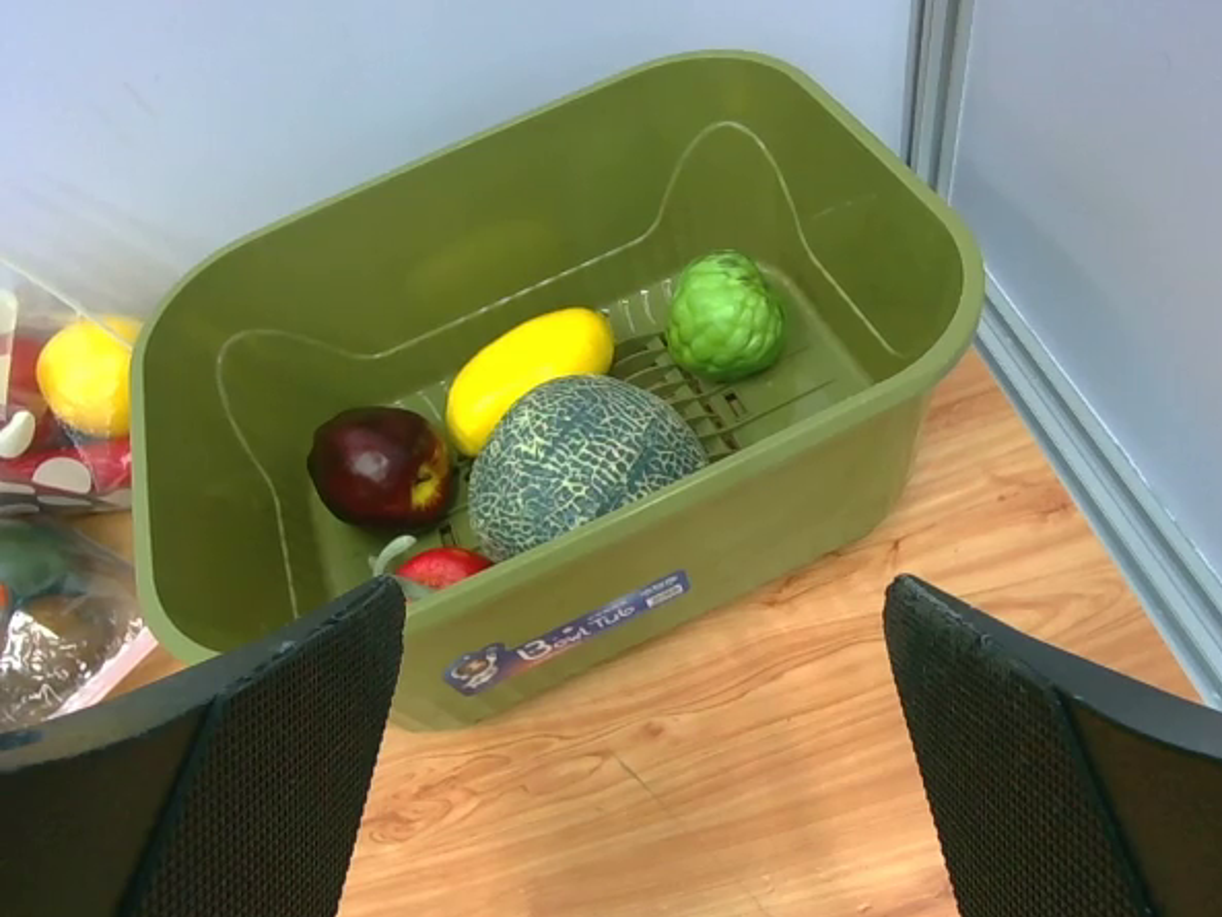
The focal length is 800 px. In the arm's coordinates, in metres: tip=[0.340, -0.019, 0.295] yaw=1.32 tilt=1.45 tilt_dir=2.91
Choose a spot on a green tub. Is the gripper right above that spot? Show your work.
Green tub: pixel (559, 186)
Where the gripper would land: (763, 850)
Offset right in the picture: about -0.085 m
Offset up in the picture: about 0.354 m
Picture right, in the arm's axes = (cos(yaw), sin(yaw)) = (cos(1.32), sin(1.32)) = (0.248, 0.969)
Picture up, in the arm's axes = (-sin(yaw), cos(yaw)) = (-0.969, 0.248)
Move = offset right * picture right + offset up * picture up = -0.085 * (0.248, 0.969) + 0.354 * (-0.969, 0.248) = (-0.364, 0.005) m
New position = tip + move = (0.340, -0.019) + (-0.364, 0.005) = (-0.024, -0.014) m
Distance to move = sqrt((-0.364)^2 + 0.005^2) = 0.364 m
Lined up (within 0.02 m)? 0.364 >= 0.02, so no
